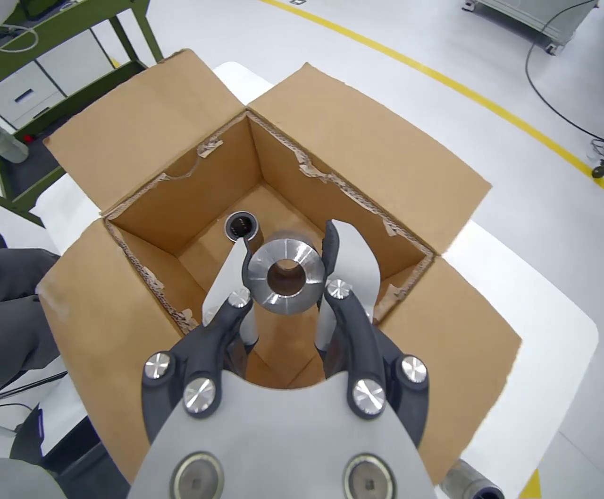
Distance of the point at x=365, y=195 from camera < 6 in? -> no
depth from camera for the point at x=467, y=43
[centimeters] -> 157.0 cm or so.
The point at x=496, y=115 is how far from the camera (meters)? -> Roughly 1.279 m.
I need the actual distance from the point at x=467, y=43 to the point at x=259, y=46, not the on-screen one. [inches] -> ~63.7 in
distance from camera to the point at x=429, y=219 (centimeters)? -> The depth is 23.4 cm.
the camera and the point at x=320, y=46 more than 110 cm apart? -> yes
